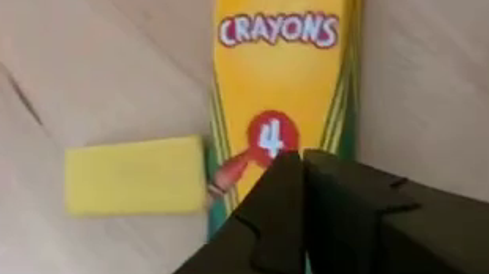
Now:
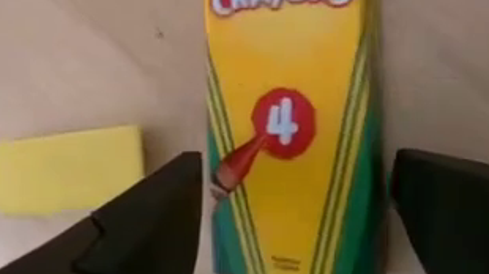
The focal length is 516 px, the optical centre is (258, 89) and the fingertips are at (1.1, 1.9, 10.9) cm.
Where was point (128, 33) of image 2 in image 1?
[187, 54]
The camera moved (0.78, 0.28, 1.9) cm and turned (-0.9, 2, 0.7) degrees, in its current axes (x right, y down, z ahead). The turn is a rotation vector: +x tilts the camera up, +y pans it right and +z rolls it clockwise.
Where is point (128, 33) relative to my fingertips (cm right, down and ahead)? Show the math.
In image 1: (187, 54)
Lens distortion: small
With the camera's turn undone = (187, 54) rotated by (0.9, -2, -0.7) degrees = (168, 47)
Parallax in x = 168 - 128 = 40 px
Pixels from centre = 168 - 258 = -90 px
Depth = (focal length * move right - pixels from centre * move ahead) / parallax = (516 * 0.78 - (-90) * 1.9) / 40 = (402.48 - (-171)) / 40 = 573.48 / 40 = 14.3 cm
Right of the camera = (x - centre x) * depth / focal length = (128 - 258) * 14.3 / 516 = -3.6 cm
Down from the camera = (y - centre y) * depth / focal length = (33 - 89) * 14.3 / 516 = -1.6 cm
From the fingertips = (right, down, depth) - fingertips = (-3.6, -1.6, 14.3) - (1.1, 1.9, 10.9) = (-4.7, -3.5, 3.4) cm
Between the fingers? no
